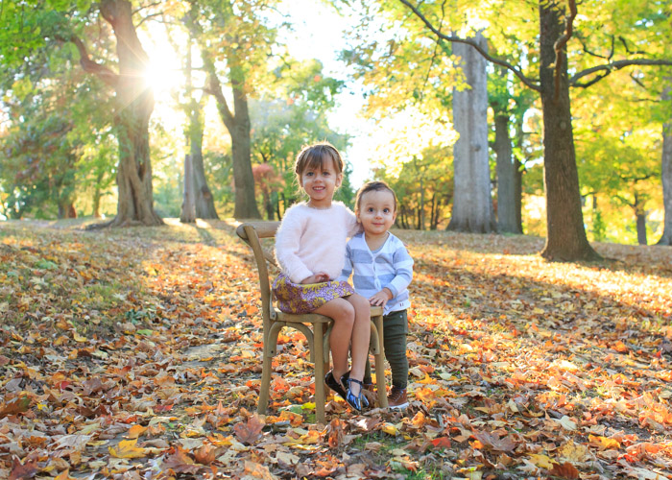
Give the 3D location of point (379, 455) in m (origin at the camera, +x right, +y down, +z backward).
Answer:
(0.22, 1.11, -2.86)

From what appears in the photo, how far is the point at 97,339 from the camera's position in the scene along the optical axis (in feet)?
17.1

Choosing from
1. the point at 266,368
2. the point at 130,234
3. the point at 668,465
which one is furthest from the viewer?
the point at 130,234

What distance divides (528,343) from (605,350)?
73cm

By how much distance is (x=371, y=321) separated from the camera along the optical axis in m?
3.42

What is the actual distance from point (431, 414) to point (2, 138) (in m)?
24.6

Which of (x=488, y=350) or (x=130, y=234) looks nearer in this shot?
(x=488, y=350)

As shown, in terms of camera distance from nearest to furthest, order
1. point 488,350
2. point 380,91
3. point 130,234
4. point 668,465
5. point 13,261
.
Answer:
point 668,465 → point 488,350 → point 13,261 → point 380,91 → point 130,234

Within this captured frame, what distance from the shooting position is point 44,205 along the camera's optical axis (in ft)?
135

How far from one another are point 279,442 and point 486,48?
19049 mm

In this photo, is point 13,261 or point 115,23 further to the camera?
point 115,23

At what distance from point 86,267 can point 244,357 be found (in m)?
3.82

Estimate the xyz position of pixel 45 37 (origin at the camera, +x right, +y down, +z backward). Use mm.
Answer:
(-7913, -5506, -15156)

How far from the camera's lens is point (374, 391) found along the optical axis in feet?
12.6

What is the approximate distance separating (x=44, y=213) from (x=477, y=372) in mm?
45370

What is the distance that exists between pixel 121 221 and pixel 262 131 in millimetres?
21051

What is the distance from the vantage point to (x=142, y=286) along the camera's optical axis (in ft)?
24.2

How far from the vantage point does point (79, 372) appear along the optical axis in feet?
14.1

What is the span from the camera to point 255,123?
127ft

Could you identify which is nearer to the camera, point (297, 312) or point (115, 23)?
point (297, 312)

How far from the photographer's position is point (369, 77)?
1216cm

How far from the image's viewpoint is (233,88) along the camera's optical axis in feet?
70.9

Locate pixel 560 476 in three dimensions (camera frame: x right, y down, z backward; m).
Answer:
(1.07, 1.13, -2.67)
